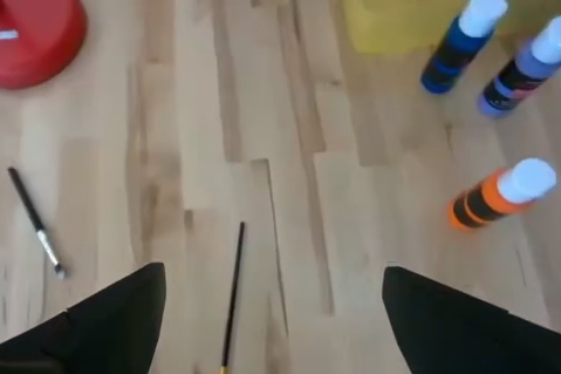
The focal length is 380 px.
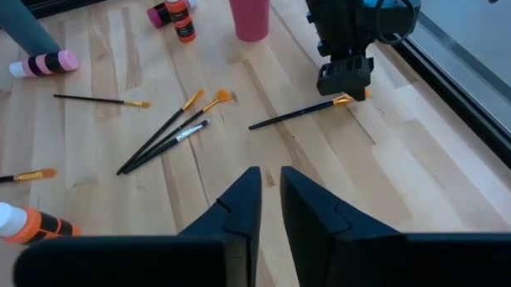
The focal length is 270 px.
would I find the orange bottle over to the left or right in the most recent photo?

left

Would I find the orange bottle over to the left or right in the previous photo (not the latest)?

right

